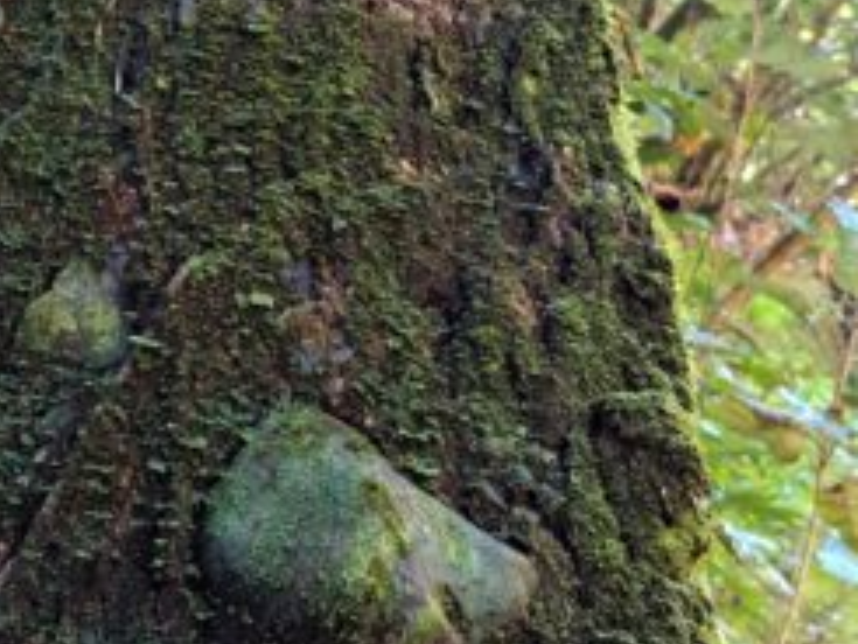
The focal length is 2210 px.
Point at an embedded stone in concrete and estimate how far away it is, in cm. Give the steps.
Position in the image: (351, 551)
Edges: (218, 484), (506, 621)
Apparent size = sqrt((506 - 218)^2 + (621 - 484)^2) = 319 px
True size: about 15.1 cm
Distance = focal length * true size / apparent size = 2210 * 15.1 / 319 = 104.6 cm
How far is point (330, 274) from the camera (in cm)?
115.7
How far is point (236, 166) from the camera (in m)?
1.189
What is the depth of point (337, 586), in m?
1.030
